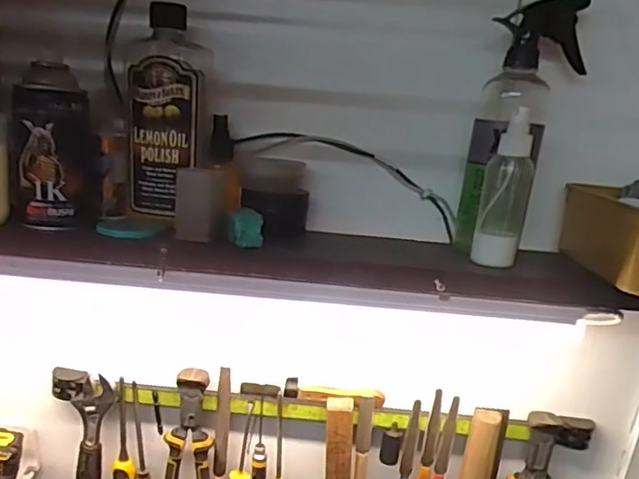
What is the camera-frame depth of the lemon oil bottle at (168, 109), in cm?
57.3
